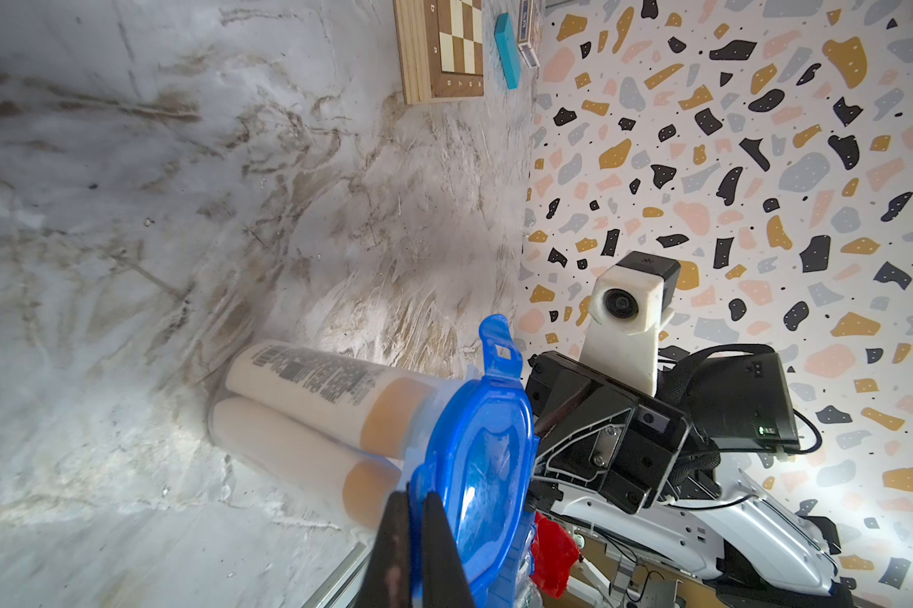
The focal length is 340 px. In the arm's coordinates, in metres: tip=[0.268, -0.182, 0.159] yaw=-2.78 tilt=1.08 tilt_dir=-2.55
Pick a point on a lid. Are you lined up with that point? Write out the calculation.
Lid: at (478, 463)
Spot straight below the gripper: (152, 389)
Offset right in the image: about 0.038 m
Offset up in the image: about -0.010 m
Image right, in the arm's axes = (cos(yaw), sin(yaw)) = (cos(-2.78), sin(-2.78)) = (-0.935, -0.354)
Image up, in the arm's axes = (-sin(yaw), cos(yaw)) = (0.354, -0.935)
Move = offset right * image right + offset up * image up = 0.038 * (-0.935, -0.354) + (-0.010) * (0.354, -0.935) = (-0.039, -0.004) m
Goal = tip + move = (0.268, -0.182) + (-0.039, -0.004) = (0.229, -0.186) m
Distance to move = sqrt((-0.039)^2 + (-0.004)^2) = 0.039 m
Lined up (within 0.02 m)? 0.039 >= 0.02, so no
